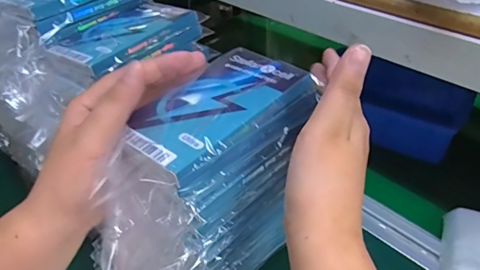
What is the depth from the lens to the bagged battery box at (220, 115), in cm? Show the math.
Opposite edges: (150, 159), (281, 60)
Real size across the line of sight: about 11.5 cm
Apparent size = sqrt((281 - 150)^2 + (159 - 60)^2) = 164 px
Focal length: about 400 px
Depth = focal length * real size / apparent size = 400 * 11.5 / 164 = 28.0 cm
